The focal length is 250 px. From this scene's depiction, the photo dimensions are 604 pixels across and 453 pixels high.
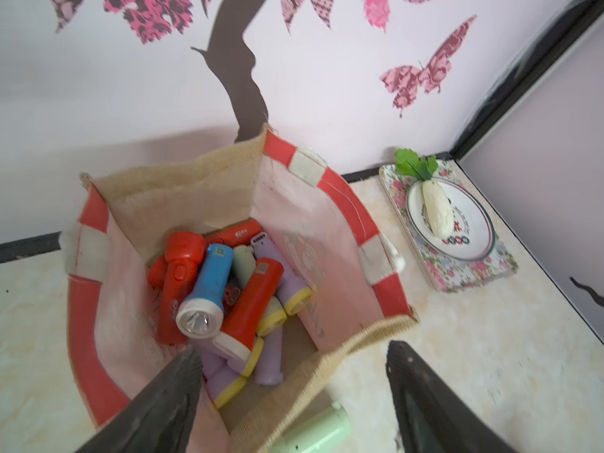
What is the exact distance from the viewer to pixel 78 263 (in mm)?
169

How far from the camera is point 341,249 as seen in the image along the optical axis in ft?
0.941

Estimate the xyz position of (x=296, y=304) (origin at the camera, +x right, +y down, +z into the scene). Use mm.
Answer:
(-9, 100, 353)

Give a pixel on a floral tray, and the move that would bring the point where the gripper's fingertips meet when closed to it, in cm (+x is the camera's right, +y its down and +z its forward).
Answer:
(449, 274), offset (29.6, 4.2, 42.5)

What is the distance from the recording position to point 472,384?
0.433 meters

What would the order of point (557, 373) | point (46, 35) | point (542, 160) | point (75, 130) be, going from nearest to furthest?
1. point (46, 35)
2. point (75, 130)
3. point (557, 373)
4. point (542, 160)

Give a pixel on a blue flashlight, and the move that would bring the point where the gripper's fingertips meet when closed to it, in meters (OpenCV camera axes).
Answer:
(206, 290), offset (-0.104, 0.020, 0.186)

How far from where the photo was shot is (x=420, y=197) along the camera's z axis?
1.931 ft

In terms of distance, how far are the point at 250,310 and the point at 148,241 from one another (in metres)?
0.143

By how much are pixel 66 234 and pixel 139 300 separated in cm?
11.9

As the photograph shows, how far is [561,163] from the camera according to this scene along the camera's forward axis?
578mm

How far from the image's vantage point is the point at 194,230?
32.8 centimetres

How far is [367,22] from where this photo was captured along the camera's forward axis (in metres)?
0.363

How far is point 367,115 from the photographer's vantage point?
0.522 metres

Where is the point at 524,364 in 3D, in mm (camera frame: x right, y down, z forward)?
(393, 228, 472)

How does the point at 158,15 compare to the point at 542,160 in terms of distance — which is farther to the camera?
the point at 542,160

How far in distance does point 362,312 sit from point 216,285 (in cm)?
16.7

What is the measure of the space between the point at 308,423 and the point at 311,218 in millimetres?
248

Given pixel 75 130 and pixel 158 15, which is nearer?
pixel 158 15
